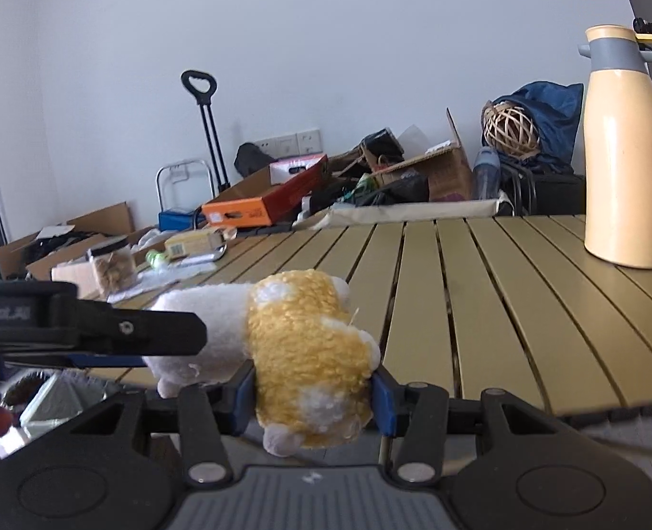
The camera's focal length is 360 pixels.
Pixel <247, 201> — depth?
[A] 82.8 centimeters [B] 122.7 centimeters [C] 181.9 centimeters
[A] 82.8 centimeters
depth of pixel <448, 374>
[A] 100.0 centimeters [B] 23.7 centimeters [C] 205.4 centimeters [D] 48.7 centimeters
[B] 23.7 centimeters
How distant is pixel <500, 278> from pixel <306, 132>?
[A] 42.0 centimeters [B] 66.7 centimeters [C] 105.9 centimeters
[C] 105.9 centimeters
